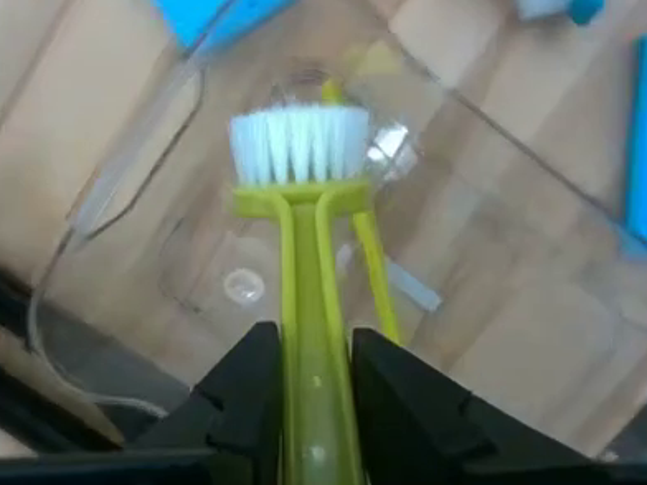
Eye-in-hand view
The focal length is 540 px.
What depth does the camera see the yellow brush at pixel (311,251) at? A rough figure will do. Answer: 0.11 metres
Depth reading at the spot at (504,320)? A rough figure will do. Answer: 0.29 metres
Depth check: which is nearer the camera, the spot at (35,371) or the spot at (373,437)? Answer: The spot at (373,437)
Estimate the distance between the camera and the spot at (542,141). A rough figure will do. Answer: 0.27 metres
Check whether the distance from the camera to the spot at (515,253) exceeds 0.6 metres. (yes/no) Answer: No
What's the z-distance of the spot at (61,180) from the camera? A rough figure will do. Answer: 0.27 metres
